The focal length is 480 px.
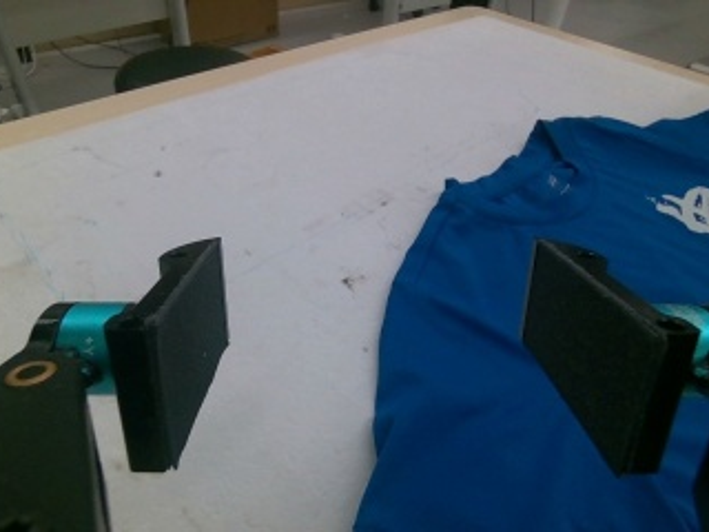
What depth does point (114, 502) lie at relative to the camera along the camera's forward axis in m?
0.165

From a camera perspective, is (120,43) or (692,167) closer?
(692,167)

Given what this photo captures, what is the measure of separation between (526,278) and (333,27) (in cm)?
246.0

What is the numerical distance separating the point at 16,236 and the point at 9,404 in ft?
0.814

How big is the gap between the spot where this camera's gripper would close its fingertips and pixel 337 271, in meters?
0.149

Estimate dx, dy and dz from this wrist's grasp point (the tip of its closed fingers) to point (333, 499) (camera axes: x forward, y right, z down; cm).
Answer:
(6.2, -1.2, 8.3)

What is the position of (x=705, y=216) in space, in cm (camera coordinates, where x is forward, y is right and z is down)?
(32.9, 23.3, -3.3)

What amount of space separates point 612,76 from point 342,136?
0.334 meters

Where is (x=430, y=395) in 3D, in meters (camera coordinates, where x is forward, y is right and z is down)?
(0.205, 0.032, 0.055)

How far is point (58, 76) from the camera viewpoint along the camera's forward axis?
71.17 inches

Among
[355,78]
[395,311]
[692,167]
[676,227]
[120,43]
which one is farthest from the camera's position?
[120,43]

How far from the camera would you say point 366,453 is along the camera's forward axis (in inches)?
7.39

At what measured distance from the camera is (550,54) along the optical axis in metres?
0.554

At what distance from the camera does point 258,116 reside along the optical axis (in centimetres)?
38.3

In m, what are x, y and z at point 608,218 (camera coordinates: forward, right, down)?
(0.316, 0.163, -0.031)

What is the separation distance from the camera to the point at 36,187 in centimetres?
29.2

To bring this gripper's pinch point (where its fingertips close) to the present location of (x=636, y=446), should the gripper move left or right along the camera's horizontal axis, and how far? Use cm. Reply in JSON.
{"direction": "right", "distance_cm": 3.9}

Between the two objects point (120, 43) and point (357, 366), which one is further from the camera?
point (120, 43)

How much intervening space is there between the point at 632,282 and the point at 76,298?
295mm

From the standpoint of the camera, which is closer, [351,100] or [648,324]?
[648,324]

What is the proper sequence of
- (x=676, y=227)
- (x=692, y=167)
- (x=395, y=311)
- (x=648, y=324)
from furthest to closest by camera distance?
(x=692, y=167)
(x=676, y=227)
(x=395, y=311)
(x=648, y=324)

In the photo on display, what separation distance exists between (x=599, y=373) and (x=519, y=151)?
325mm

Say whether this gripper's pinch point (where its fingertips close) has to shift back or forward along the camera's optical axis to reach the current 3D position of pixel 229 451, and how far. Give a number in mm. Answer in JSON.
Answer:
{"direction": "forward", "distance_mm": 71}

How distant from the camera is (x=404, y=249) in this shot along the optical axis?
279 mm

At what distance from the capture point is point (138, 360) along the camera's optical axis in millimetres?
72

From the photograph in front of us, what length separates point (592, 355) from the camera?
8.6cm

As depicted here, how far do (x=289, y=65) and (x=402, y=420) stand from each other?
1.265ft
